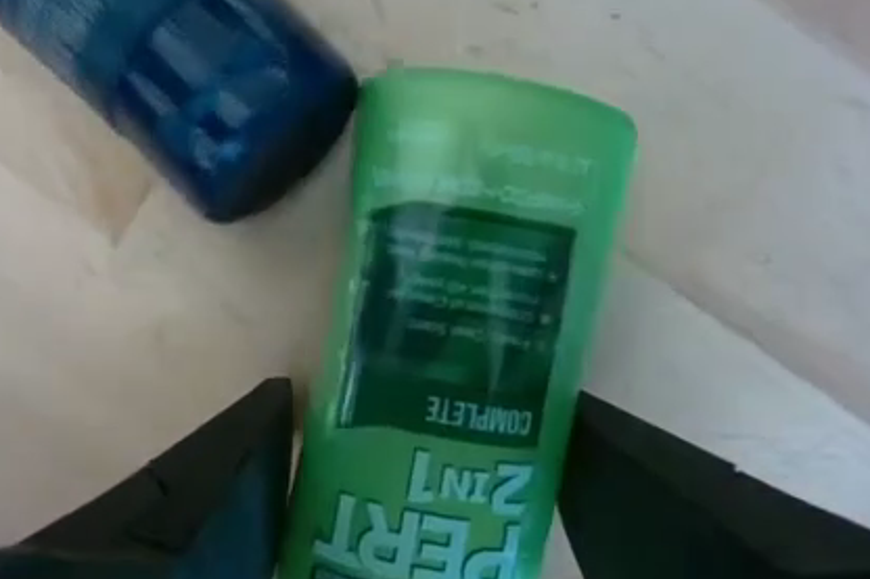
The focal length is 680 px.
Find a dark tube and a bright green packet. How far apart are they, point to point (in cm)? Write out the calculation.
Dark tube: at (155, 26), depth ≈ 9.7 cm
Bright green packet: at (469, 329), depth ≈ 8.6 cm
Gap across the image ≈ 6.1 cm
Depth gap = 9.7 − 8.6 = 1.1 cm
Total distance = √(gap across the image² + depth gap²) = √(6.1² + 1.1²) = 6.2 cm
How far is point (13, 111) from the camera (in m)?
0.126
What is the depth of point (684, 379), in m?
0.125
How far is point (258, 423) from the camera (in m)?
0.088
